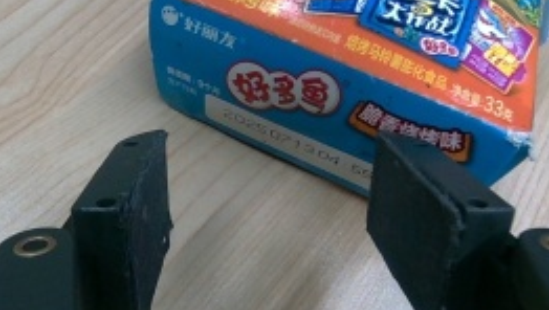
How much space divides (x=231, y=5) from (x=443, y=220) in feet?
0.218

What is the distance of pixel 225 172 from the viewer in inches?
5.17

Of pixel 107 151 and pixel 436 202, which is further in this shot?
pixel 107 151

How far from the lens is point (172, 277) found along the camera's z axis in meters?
0.112

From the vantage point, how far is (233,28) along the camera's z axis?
0.106m

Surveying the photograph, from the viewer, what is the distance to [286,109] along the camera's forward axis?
117 millimetres

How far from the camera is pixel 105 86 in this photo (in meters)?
0.138

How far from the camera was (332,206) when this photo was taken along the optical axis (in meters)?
0.133

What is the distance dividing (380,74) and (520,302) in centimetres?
5.3

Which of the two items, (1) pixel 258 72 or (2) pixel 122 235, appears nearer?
(2) pixel 122 235

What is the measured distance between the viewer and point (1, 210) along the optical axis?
0.366 ft

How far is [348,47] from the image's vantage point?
0.336 feet

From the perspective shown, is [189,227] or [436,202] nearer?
[436,202]

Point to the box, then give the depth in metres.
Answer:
[350, 34], 0.104 metres

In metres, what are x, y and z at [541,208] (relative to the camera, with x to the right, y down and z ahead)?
(0.084, 0.017, 0.149)

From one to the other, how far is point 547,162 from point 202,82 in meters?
0.119

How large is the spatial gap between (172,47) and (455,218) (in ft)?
0.264

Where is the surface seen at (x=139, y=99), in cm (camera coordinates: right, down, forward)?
(-4.2, -1.7, 13.8)
